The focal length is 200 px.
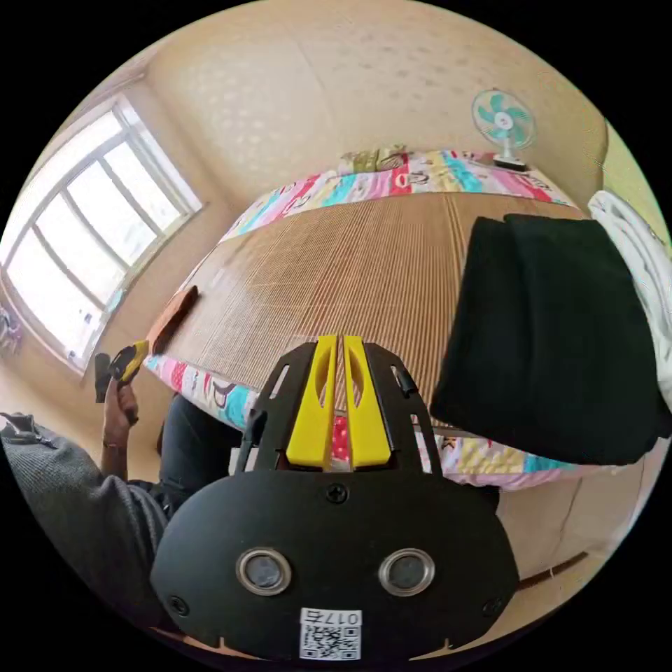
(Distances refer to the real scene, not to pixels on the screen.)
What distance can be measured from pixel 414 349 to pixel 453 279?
192 millimetres

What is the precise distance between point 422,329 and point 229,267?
904 mm

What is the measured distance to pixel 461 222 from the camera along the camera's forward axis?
1.431 feet

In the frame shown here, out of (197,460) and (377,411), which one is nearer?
(377,411)

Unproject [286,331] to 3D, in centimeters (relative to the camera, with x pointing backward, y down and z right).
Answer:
(-46.1, -3.0, -12.1)

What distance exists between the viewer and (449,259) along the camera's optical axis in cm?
39.5

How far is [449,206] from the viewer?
1.619 ft

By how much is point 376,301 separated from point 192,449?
618mm

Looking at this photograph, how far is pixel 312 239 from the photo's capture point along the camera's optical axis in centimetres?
64.6

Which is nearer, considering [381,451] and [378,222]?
[381,451]

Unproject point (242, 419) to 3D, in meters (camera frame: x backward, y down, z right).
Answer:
(-0.379, 0.163, -0.204)

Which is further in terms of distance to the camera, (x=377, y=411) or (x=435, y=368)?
(x=435, y=368)

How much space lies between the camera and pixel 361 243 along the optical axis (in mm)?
535

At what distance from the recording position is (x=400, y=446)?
6.1cm

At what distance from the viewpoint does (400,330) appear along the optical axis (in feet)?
1.168

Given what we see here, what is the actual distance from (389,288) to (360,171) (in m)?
1.042

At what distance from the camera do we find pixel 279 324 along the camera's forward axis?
18.97 inches

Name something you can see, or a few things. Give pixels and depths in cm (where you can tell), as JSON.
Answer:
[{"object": "brown cushion", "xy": [171, 318], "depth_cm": 72.0}, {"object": "ribbed bamboo mat", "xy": [336, 265], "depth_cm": 52.2}, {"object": "window", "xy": [92, 238]}, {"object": "small fan", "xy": [504, 122]}, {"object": "patchwork quilt", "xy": [435, 172]}, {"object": "black pants", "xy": [553, 329]}]
